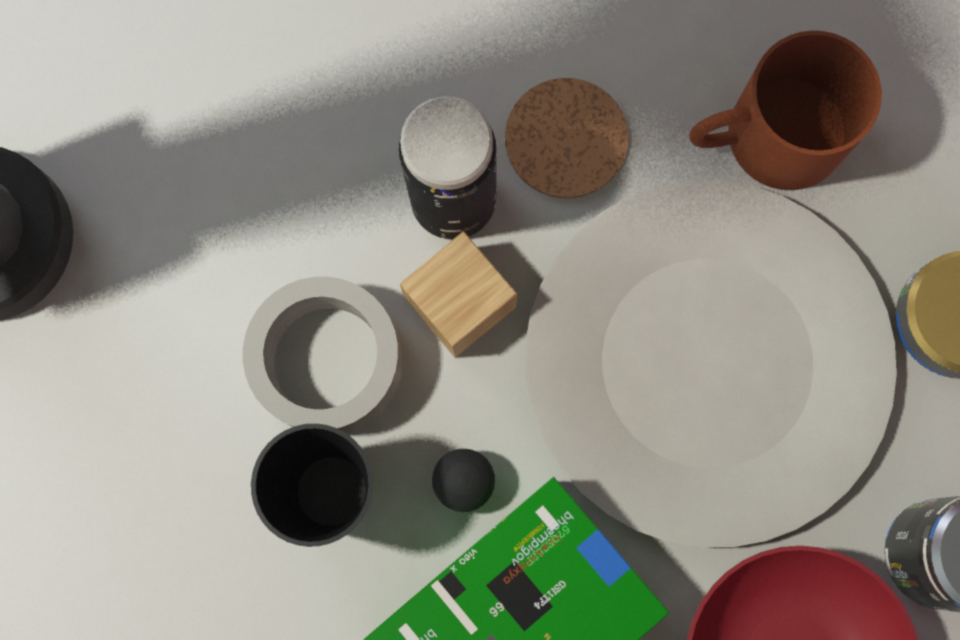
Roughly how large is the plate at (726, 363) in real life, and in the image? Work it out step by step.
Physical span: about 25.3 cm
Edge pixels: (525, 363), (895, 363)
Span in the image = 895 - 525 = 370 px
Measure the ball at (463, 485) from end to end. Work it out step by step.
Physical span: about 4.2 cm
Edge pixels: (463, 448), (463, 511)
Span in the image = 511 - 448 = 63 px
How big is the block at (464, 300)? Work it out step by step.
Physical span: about 6.1 cm
Edge pixels: (430, 259), (488, 329)
Span in the image = sqrt((488 - 430)^2 + (329 - 259)^2) = 91 px
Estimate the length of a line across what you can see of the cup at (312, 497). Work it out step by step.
Physical span: about 7.5 cm
Edge pixels: (312, 423), (312, 546)
Span in the image = 546 - 423 = 123 px
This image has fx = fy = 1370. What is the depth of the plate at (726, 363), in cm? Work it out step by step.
Distance = focal length * physical span / span in the image = 1370 * 25.3 / 370 = 93.7 cm
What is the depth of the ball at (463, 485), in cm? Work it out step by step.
Distance = focal length * physical span / span in the image = 1370 * 4.2 / 63 = 91.3 cm
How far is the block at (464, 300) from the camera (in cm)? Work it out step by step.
Distance = focal length * physical span / span in the image = 1370 * 6.1 / 91 = 91.8 cm
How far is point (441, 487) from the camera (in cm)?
90.8
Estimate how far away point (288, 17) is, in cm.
100.1
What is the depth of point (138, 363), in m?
0.960
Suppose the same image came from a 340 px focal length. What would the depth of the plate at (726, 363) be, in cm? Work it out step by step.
Distance = focal length * physical span / span in the image = 340 * 25.3 / 370 = 23.2 cm
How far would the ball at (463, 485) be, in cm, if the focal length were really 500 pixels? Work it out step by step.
Distance = focal length * physical span / span in the image = 500 * 4.2 / 63 = 33.3 cm
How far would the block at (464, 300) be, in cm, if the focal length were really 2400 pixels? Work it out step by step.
Distance = focal length * physical span / span in the image = 2400 * 6.1 / 91 = 160.9 cm
